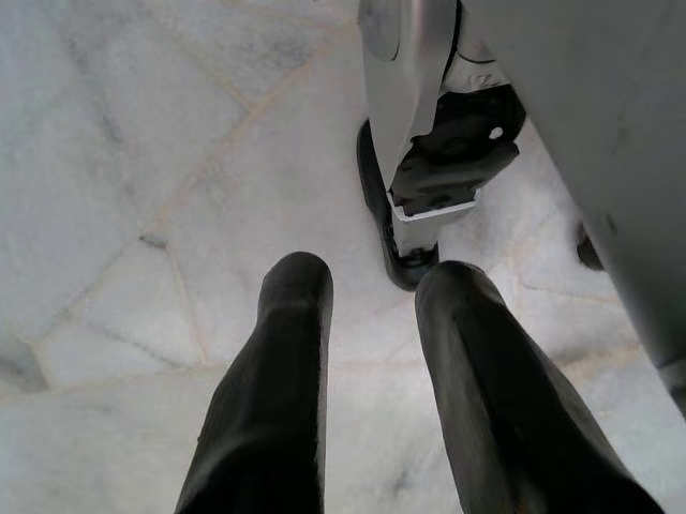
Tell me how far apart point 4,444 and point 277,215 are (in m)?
0.456

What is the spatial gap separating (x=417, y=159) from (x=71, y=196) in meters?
0.447

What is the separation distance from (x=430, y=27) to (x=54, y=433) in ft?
2.107

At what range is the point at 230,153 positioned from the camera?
1.633ft

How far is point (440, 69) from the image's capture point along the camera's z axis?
17.4 cm

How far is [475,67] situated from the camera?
0.176 metres

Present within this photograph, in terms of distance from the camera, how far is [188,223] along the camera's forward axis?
513 millimetres

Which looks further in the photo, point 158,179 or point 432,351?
point 158,179

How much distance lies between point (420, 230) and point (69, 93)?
0.422 m

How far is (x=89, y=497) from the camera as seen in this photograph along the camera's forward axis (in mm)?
570

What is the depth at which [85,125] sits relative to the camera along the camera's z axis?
1.610 feet

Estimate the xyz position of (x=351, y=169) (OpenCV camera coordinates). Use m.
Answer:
(0.001, -0.103, 0.503)

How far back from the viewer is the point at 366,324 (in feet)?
1.765

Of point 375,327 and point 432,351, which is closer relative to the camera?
point 432,351

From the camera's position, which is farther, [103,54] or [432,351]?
[103,54]

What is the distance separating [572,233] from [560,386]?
512mm

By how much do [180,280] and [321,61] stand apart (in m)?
0.301

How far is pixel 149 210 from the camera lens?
509mm

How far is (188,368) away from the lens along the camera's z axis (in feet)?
1.779

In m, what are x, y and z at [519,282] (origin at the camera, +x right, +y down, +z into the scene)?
(0.207, 0.028, 0.533)

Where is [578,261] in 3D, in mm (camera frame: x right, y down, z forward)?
(277, 3, 528)
